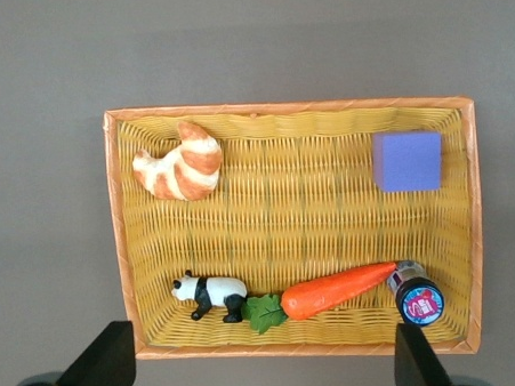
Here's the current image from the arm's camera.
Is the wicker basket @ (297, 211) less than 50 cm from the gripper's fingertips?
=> Yep.
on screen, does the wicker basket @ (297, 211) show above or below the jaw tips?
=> Above.
